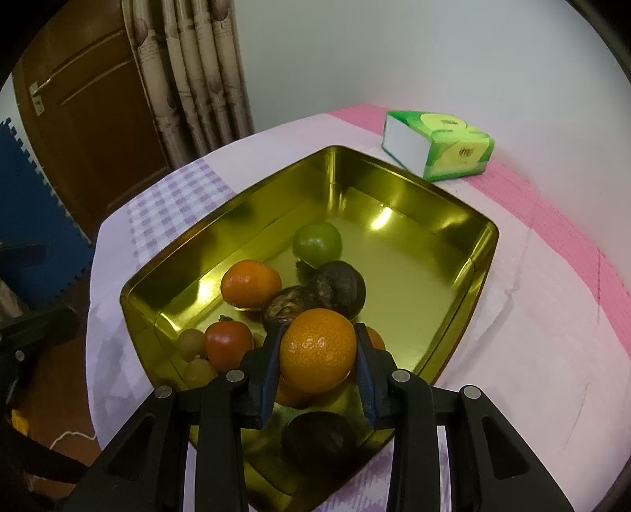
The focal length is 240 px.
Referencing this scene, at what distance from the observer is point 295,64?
539 mm

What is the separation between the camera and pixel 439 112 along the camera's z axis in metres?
0.35

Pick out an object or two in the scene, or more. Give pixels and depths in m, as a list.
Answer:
- red fruit [228, 344]: 0.132 m
- green fruit [316, 244]: 0.169 m
- dark round fruit [318, 437]: 0.101 m
- gold tin [479, 252]: 0.173 m

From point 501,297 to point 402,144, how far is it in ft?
0.70

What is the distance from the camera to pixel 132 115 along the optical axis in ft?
2.18

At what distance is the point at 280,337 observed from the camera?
10.5 centimetres

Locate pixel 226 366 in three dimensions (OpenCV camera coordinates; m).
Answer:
(-0.054, 0.060, 0.131)

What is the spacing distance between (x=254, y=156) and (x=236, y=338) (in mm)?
268

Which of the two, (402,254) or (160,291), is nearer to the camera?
(160,291)

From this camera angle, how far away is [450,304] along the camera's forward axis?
0.551ft

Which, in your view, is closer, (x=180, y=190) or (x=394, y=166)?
(x=394, y=166)

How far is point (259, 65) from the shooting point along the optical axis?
0.66 m

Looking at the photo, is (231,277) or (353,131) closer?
(231,277)

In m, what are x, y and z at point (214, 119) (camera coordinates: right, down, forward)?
(-0.438, -0.635, 0.844)

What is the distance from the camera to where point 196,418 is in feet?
0.21

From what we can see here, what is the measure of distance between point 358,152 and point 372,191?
4.1 centimetres

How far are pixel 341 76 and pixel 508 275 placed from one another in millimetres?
574

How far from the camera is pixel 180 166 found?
0.88 meters
